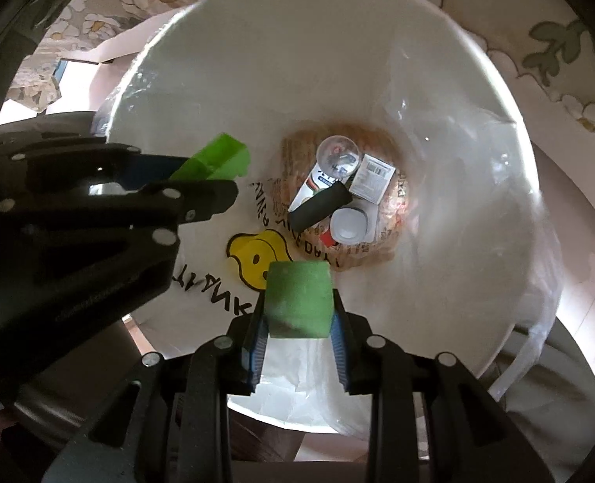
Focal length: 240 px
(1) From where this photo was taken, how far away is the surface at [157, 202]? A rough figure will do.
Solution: It's roughly 7 centimetres from the lens.
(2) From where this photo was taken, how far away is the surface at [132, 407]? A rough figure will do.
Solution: It's roughly 4 centimetres from the lens.
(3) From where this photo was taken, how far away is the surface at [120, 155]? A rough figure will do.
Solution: It's roughly 8 centimetres from the lens.
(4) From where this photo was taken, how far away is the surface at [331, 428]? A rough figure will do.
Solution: It's roughly 10 centimetres from the lens.
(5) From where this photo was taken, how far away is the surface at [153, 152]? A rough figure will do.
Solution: It's roughly 14 centimetres from the lens.
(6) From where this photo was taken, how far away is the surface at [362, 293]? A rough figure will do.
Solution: It's roughly 24 centimetres from the lens.
